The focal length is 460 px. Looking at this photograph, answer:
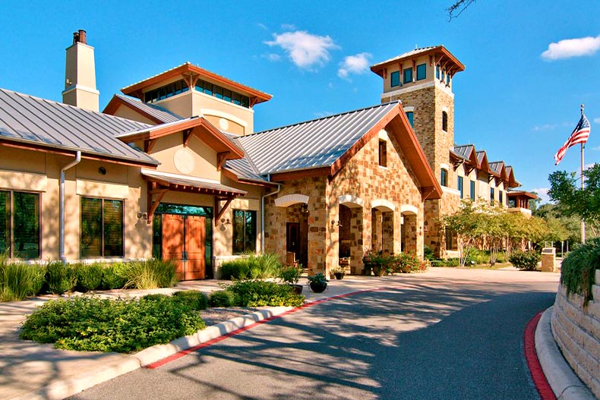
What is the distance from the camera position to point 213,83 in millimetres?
27812

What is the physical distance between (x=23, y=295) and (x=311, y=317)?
6.80 m

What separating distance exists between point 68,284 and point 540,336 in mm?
10711

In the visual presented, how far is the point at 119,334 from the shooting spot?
22.2ft

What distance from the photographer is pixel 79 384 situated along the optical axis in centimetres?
532

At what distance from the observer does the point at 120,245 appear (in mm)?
14094

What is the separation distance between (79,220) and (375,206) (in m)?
12.1

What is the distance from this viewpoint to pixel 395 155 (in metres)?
22.1

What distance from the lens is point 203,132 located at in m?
16.7

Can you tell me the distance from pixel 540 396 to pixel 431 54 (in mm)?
29652

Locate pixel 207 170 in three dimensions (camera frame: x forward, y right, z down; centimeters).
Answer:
(1723, -344, -111)

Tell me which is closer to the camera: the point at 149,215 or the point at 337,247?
the point at 149,215

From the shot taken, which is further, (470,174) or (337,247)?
(470,174)

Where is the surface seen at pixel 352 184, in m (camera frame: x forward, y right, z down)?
(18.83, 2.12, -0.65)

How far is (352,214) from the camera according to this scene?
19938mm

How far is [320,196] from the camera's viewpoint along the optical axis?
57.6ft

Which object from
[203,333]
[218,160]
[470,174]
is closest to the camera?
[203,333]

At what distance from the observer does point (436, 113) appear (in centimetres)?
3147

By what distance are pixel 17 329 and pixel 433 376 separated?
6.70m

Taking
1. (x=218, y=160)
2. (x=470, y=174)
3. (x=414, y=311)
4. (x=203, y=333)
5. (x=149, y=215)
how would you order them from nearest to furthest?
(x=203, y=333), (x=414, y=311), (x=149, y=215), (x=218, y=160), (x=470, y=174)

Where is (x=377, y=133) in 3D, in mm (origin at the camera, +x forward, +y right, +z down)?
(20156, 3364, -2884)

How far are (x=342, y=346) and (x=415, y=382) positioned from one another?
1.90 m

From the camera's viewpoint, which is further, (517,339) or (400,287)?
(400,287)
